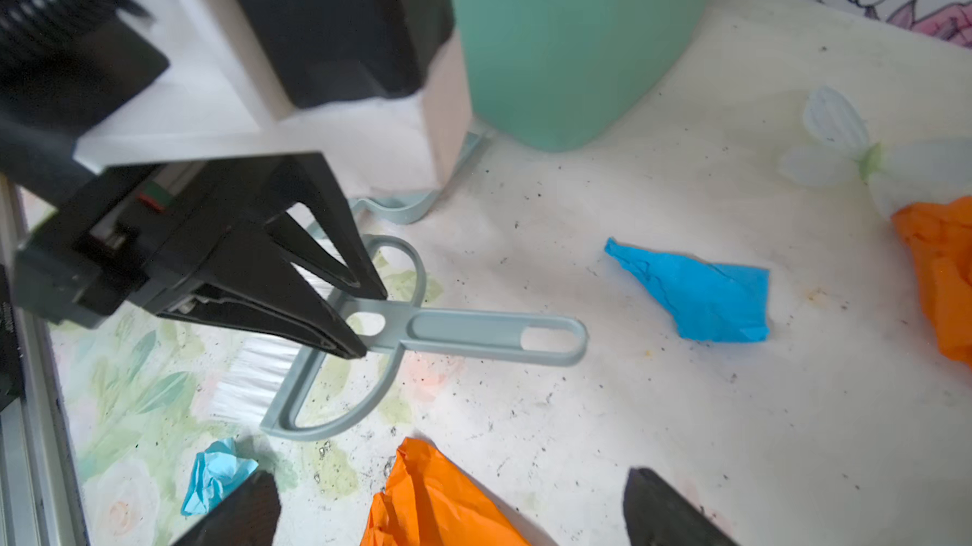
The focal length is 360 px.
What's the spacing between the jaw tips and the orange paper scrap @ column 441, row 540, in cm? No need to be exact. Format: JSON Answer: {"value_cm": 15}
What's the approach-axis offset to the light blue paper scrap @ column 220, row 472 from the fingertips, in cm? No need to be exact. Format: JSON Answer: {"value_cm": 11}
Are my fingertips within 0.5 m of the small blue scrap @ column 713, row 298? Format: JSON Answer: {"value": true}
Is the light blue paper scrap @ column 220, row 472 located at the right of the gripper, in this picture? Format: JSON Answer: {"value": false}
